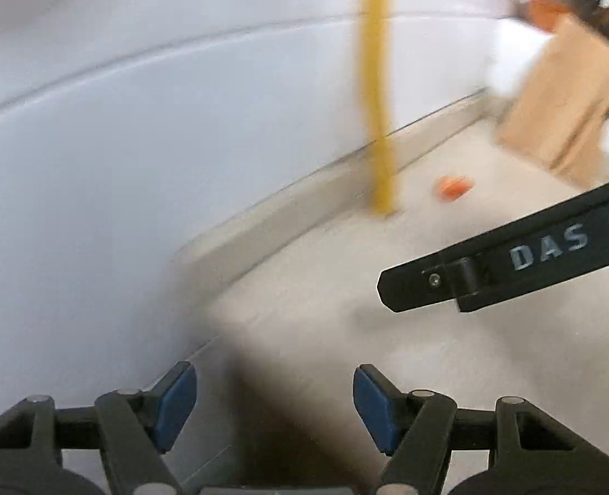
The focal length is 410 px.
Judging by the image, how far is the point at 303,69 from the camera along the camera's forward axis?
27.9 cm

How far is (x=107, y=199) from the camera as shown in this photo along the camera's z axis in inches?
8.39

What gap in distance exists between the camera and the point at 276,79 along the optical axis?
0.867 feet

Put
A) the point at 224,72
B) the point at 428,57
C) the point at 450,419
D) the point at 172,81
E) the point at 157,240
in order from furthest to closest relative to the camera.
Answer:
the point at 428,57
the point at 157,240
the point at 224,72
the point at 172,81
the point at 450,419

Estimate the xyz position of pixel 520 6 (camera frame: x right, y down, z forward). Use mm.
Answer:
(365, -400, 530)

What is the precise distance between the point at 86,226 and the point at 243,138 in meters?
0.119

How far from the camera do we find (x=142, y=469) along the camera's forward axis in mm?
62

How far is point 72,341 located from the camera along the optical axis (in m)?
0.238

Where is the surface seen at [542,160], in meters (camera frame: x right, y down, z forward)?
(0.317, -0.118, 0.473)

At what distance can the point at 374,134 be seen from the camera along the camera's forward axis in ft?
1.095

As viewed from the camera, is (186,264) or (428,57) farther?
(428,57)

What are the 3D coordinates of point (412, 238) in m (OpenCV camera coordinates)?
(0.092, -0.008, 0.345)

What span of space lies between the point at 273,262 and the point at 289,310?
48 mm

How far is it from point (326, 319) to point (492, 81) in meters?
0.516

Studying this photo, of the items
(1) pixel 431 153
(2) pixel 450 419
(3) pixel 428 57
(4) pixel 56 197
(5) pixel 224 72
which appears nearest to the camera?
(2) pixel 450 419

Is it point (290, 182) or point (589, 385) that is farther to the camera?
point (290, 182)

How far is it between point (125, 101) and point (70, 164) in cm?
4.4

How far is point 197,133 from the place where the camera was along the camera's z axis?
9.41 inches

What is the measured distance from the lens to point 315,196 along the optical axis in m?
0.341

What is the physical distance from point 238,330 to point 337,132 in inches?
7.44

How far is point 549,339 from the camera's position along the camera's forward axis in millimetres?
270

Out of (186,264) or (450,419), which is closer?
(450,419)
